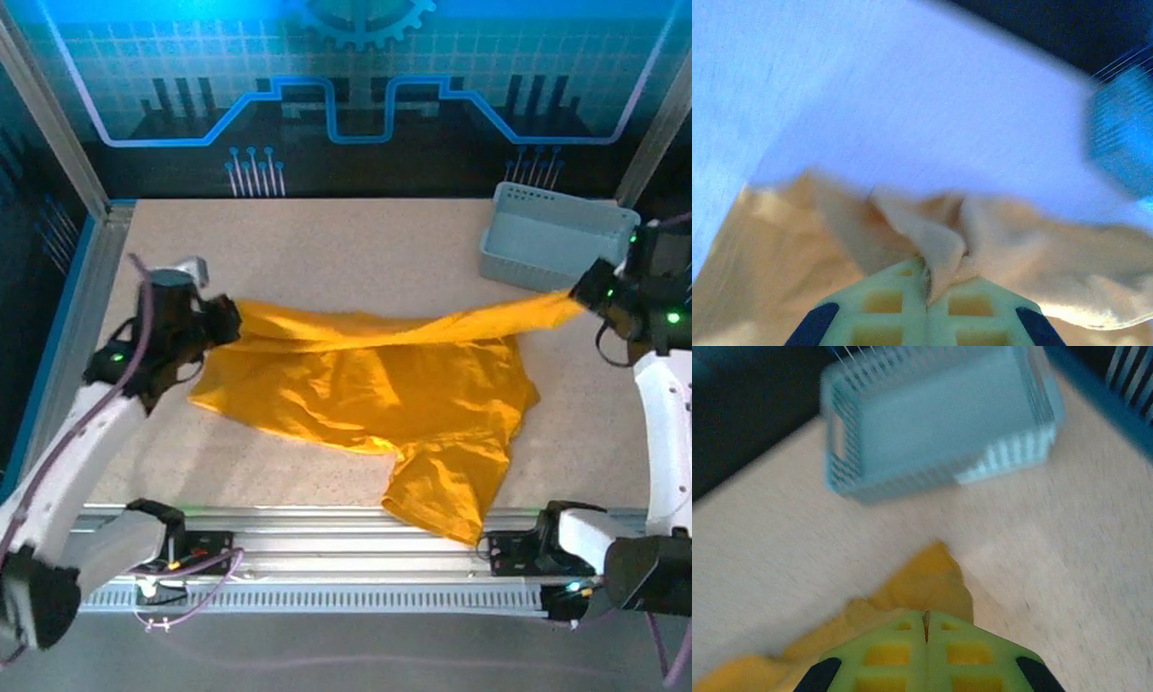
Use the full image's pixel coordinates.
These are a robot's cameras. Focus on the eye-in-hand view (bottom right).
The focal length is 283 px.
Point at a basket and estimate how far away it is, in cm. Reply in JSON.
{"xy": [937, 418], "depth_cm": 43.7}
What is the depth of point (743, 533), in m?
0.51
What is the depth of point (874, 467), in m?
0.45
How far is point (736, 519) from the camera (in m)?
0.53
